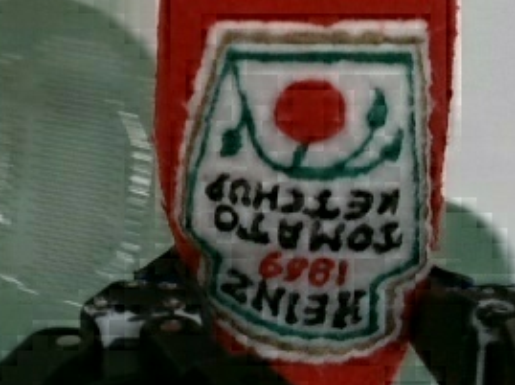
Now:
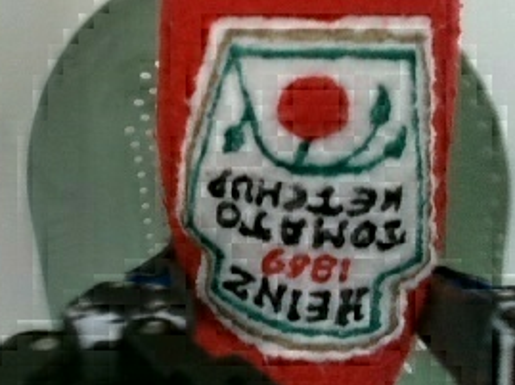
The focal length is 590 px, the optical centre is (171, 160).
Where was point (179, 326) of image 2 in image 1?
on the gripper
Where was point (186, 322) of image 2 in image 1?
on the gripper
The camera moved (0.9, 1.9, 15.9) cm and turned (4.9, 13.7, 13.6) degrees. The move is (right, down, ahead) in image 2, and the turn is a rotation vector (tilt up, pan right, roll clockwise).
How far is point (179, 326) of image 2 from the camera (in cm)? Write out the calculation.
In image 1: it moves with the camera, so can't triangulate
Depth by eye ≈ 11.1 cm
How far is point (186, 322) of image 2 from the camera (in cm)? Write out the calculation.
In image 1: it moves with the camera, so can't triangulate
Depth by eye ≈ 11.4 cm
